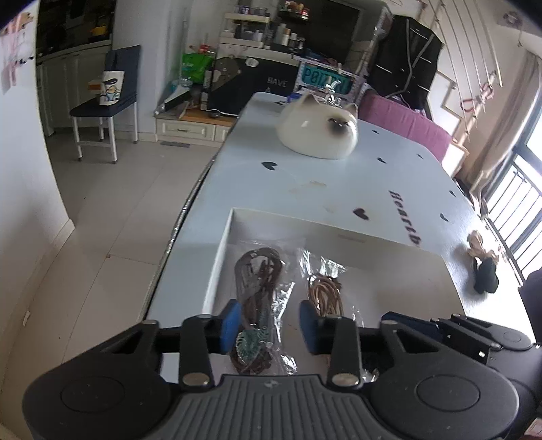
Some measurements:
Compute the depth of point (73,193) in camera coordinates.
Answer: I'd estimate 1.25 meters.
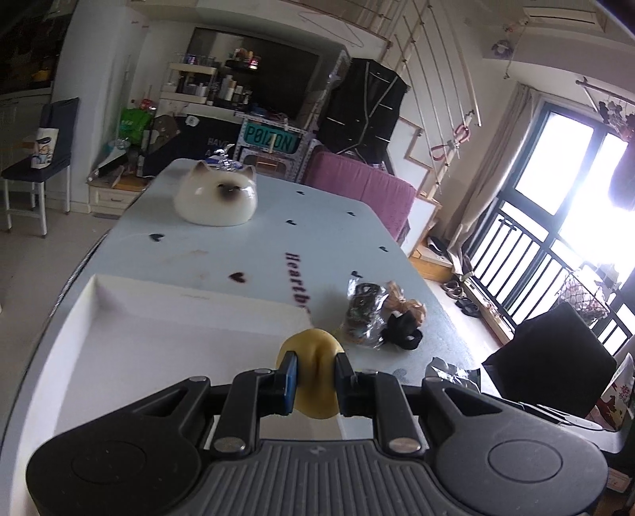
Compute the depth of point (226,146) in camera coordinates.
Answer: I'd estimate 1.68 meters.
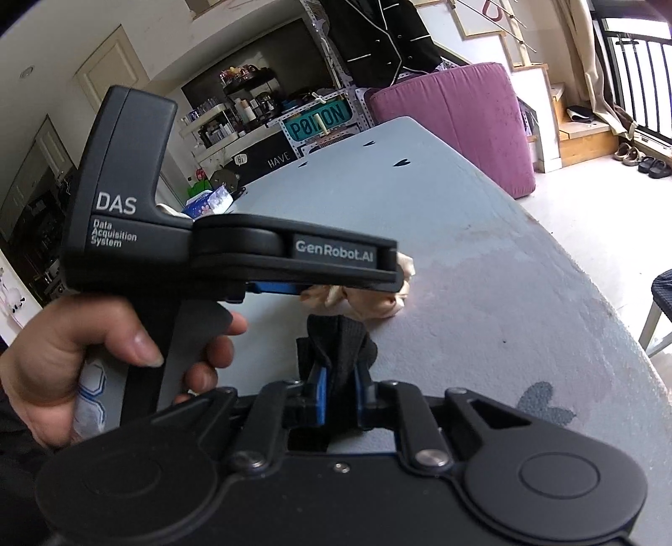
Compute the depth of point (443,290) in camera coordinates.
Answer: I'd estimate 0.21 meters.
